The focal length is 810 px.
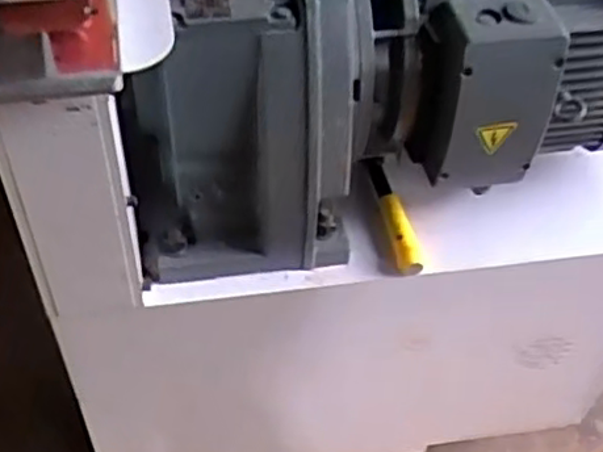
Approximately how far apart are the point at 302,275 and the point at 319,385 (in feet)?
0.786

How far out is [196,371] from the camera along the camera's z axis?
104.6cm

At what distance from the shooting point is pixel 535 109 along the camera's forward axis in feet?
2.820

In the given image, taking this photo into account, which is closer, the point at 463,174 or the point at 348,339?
the point at 463,174

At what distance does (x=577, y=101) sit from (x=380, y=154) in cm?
22.0

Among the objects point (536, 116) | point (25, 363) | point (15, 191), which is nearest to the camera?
point (15, 191)

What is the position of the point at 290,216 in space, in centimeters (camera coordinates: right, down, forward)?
(-1.3, -1.0, 93.9)

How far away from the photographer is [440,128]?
0.906m

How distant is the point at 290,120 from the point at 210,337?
0.296 meters

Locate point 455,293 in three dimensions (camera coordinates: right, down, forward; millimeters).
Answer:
(193, 86, 1015)

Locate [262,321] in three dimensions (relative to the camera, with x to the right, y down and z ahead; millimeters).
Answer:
(-49, 118, 988)

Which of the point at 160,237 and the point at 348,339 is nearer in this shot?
the point at 160,237

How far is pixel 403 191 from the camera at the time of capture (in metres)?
1.023

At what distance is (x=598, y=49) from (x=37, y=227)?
607 mm

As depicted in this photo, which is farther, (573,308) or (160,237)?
(573,308)

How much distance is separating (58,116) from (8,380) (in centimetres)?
78.4

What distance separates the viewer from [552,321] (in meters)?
1.114

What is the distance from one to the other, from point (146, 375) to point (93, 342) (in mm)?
104

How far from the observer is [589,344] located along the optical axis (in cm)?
117.3

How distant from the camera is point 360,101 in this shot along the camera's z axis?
2.817ft

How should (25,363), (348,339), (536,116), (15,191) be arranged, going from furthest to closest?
(25,363), (348,339), (536,116), (15,191)

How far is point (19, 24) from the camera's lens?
0.752 metres

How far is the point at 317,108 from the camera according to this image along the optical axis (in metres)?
0.855
